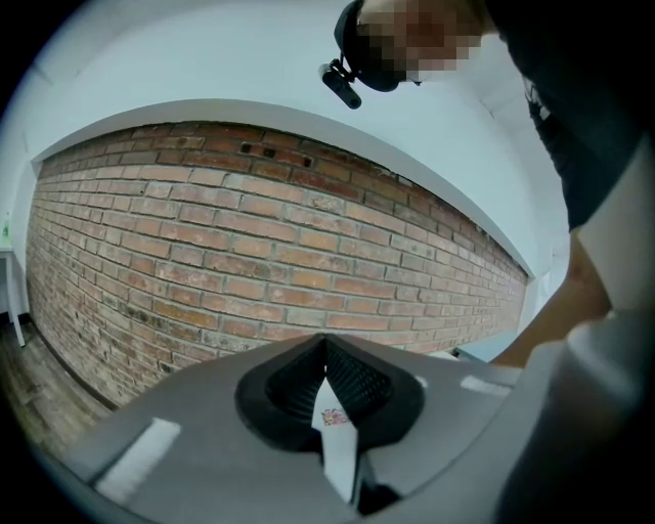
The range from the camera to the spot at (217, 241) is 36.0 cm.
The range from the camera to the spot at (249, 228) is 38.2 cm.
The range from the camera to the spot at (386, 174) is 48.1 cm.
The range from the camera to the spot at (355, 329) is 47.1 cm.
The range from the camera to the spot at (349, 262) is 45.8 cm.
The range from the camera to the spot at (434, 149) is 37.3 cm.
